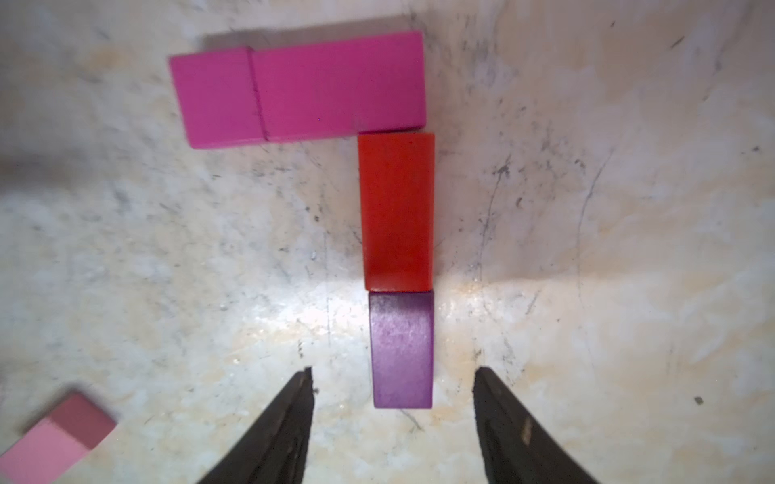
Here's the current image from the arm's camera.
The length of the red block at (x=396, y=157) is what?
Probably 2.4 in.

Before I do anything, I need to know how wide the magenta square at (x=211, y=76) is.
1.2 in

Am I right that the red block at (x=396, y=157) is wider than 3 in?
no

